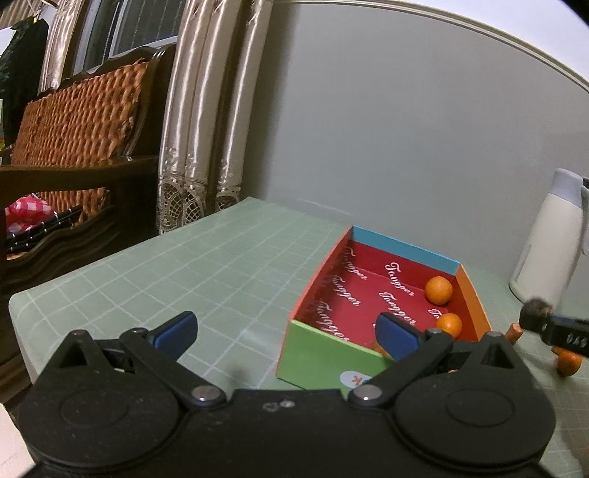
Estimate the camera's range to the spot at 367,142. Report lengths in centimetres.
53.4 cm

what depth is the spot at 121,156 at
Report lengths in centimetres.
55.9 cm

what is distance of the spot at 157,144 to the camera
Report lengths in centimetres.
60.4 cm

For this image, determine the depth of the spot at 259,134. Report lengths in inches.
24.5 in

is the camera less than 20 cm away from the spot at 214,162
No

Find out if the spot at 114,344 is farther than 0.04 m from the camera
Yes

